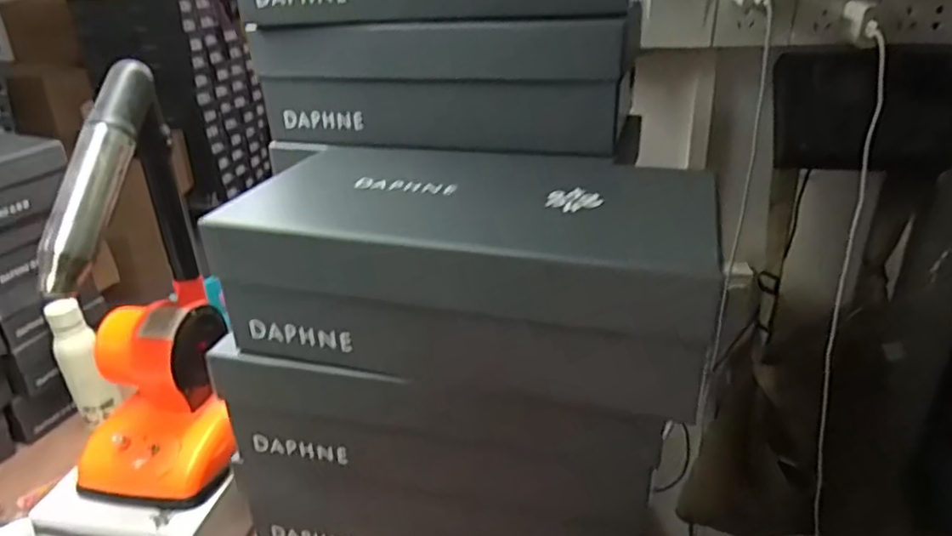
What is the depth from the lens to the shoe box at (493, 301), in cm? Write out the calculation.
Edges: (198, 225), (718, 308)
True span across the line of sight ≈ 35.0 cm
Span in the image = √((718 - 198)² + (308 - 225)²) = 527 px
Focal length ≈ 640 px
Distance from the camera = focal length · true span / span in the image = 640 · 35.0 / 527 = 42.5 cm
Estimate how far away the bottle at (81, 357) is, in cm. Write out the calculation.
Edges: (52, 300), (107, 414)
True span across the line of sight ≈ 21.2 cm
Span in the image = √((107 - 52)² + (414 - 300)²) = 127 px
Distance from the camera = focal length · true span / span in the image = 640 · 21.2 / 127 = 106.8 cm
